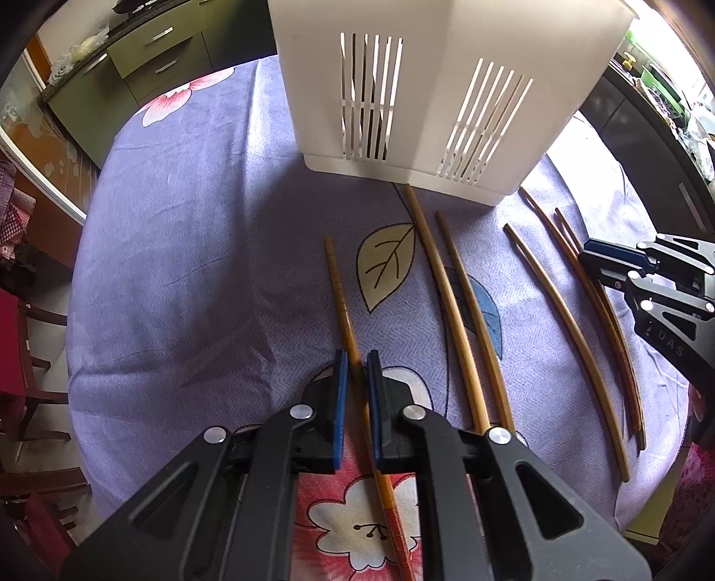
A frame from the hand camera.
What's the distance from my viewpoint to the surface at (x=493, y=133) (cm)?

about 10.2 centimeters

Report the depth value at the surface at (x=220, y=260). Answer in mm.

about 143 millimeters

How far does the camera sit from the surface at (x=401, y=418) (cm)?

about 7.9 centimeters

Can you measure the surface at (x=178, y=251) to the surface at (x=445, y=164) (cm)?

about 16.5 centimeters

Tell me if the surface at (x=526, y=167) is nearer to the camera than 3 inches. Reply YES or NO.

NO

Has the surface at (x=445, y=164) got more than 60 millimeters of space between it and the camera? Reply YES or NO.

YES

